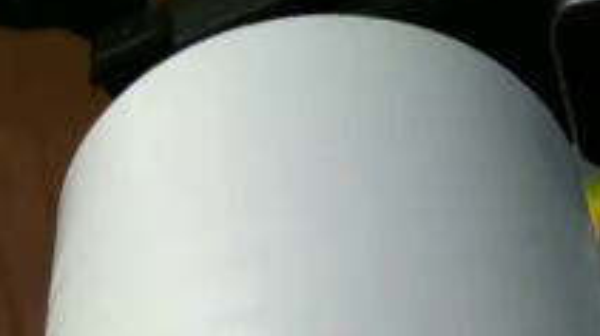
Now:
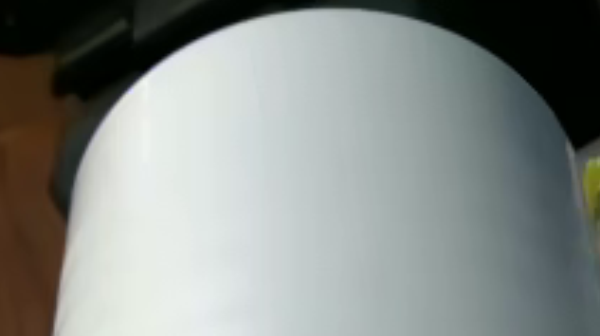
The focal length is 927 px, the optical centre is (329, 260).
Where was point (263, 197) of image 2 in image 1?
moved
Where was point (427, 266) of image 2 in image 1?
moved
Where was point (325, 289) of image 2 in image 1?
moved
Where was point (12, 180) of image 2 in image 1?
out of view
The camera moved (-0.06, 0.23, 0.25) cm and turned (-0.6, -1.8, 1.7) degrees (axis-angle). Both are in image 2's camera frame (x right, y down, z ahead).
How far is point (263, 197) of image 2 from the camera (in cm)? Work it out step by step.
In image 1: it moved, so can't triangulate
Depth by eye ≈ 9.2 cm
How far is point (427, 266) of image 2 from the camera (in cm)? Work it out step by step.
In image 1: it moved, so can't triangulate
Depth by eye ≈ 8.8 cm
